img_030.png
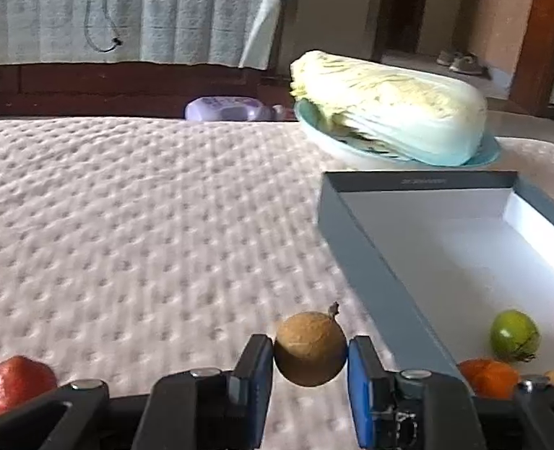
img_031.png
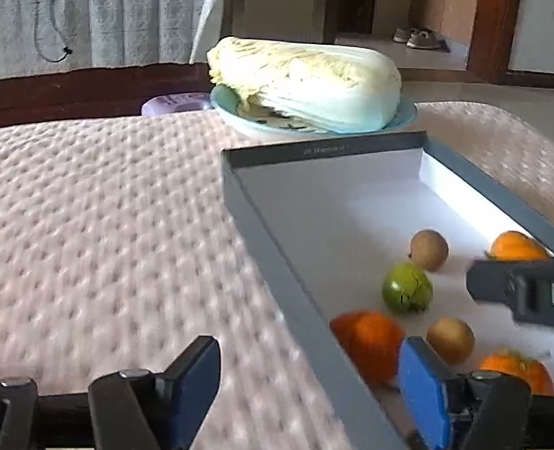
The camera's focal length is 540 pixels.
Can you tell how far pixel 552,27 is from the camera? ~249.6 centimeters.
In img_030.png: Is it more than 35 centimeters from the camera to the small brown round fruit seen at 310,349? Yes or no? No.
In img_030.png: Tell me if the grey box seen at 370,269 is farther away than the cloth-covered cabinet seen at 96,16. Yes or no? No.
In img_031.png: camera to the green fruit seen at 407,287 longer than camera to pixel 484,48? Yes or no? No.
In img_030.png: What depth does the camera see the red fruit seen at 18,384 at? ~19.9 centimeters.
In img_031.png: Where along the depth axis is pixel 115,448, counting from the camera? ~7.4 centimeters.
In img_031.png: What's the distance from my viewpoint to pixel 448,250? ~32.9 centimeters.
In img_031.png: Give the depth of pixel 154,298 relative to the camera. ~30.7 centimeters.
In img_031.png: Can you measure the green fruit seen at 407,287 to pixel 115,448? ~23.0 centimeters.
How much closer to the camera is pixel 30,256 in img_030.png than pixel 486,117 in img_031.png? 29.7 centimeters.
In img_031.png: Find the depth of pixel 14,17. ~151.0 centimeters.
